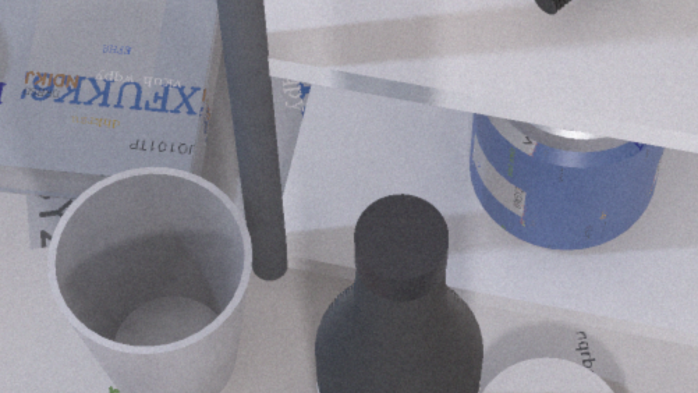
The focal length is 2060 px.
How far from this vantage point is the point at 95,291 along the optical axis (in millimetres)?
852

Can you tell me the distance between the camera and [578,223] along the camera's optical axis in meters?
0.862

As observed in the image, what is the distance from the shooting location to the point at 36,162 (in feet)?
2.946

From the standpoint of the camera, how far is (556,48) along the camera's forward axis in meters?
0.742

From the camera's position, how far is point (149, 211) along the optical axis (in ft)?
2.749

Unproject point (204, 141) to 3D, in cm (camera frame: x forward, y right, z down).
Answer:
(92.4, -6.5, -2.5)

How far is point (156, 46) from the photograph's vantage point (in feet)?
3.029

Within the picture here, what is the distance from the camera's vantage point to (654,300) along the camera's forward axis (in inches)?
34.67

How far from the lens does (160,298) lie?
894mm

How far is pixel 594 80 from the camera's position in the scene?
0.736m

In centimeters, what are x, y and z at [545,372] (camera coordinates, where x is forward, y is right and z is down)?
(86.0, 8.1, 7.3)
